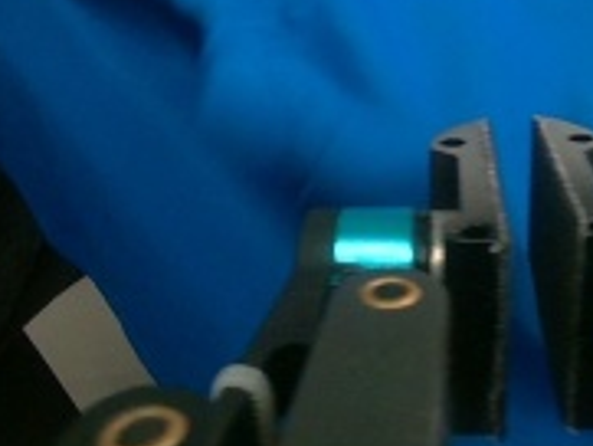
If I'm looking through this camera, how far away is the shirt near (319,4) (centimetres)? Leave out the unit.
17.6
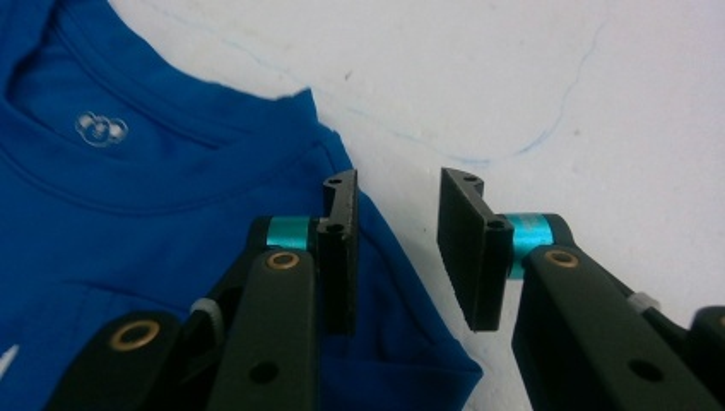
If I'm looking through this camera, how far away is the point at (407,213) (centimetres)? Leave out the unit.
11.9
